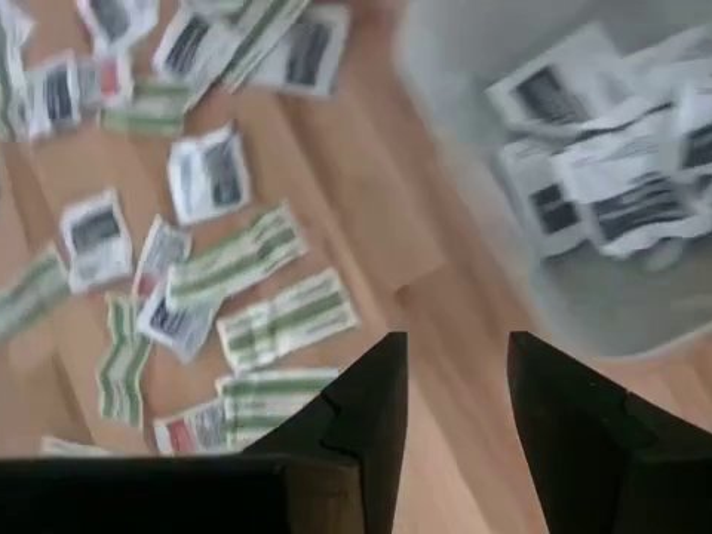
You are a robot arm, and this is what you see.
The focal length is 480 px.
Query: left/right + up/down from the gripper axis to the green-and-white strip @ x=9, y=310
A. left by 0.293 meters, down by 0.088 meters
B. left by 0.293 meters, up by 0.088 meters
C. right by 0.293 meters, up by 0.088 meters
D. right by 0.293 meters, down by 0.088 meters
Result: A. left by 0.293 meters, down by 0.088 meters
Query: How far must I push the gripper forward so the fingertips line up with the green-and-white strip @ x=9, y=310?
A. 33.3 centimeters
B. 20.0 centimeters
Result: B. 20.0 centimeters
